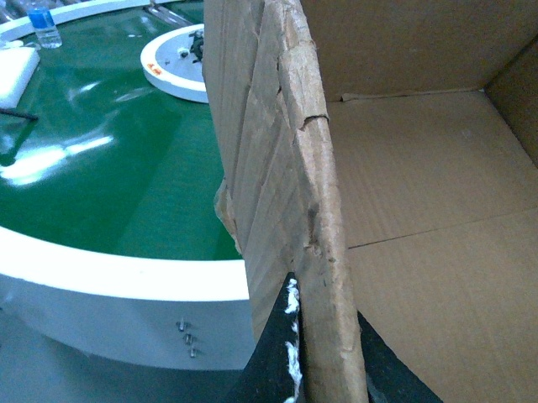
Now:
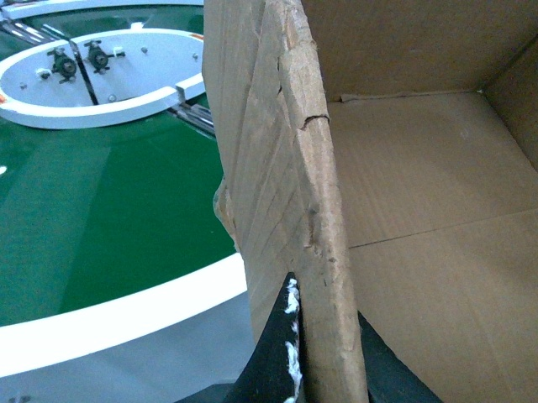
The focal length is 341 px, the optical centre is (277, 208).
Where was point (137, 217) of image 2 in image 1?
hidden
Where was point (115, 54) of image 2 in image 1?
hidden
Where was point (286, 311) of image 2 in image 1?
on the gripper
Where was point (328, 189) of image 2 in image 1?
moved
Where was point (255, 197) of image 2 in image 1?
moved
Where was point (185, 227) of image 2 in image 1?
hidden
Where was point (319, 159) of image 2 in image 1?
moved
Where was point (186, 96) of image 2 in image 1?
hidden
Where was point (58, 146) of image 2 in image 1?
[202, 117]
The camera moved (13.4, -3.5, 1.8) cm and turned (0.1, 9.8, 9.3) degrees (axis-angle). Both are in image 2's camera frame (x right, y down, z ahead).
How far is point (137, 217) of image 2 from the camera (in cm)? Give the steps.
Match in image 1: hidden, so can't triangulate
Estimated depth ≈ 56.2 cm
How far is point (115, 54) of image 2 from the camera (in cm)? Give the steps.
Match in image 1: hidden, so can't triangulate
Estimated depth ≈ 115.6 cm
